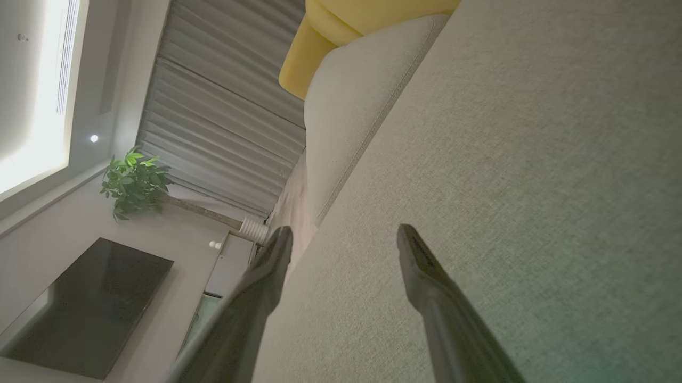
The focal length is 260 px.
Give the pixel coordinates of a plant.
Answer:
[133,181]

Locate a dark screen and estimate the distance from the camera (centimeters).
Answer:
(85, 302), 200.9 centimeters

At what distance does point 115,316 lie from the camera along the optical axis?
205.3 centimetres

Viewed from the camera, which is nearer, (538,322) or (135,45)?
(538,322)

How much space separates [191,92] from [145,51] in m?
0.62

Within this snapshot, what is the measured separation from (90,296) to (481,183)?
2948 millimetres

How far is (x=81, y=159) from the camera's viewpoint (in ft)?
9.89

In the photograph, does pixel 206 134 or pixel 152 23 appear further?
pixel 206 134

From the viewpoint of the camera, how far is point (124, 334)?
2.00m

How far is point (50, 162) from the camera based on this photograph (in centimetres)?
267.2

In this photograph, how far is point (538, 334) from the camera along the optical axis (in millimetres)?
118

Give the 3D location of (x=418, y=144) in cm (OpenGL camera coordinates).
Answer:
(7.6, 6.7, -25.9)

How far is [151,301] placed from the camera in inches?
91.79

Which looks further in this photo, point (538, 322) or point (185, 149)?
point (185, 149)

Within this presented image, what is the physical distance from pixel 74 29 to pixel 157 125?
4.460 feet

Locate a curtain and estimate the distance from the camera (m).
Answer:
(223, 123), 3.542 m

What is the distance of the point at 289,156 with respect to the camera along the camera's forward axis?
387.8 centimetres

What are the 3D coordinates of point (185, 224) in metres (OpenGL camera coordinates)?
(-1.986, -0.148, -3.319)

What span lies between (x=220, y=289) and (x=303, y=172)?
1.51 metres

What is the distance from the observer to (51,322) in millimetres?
1787
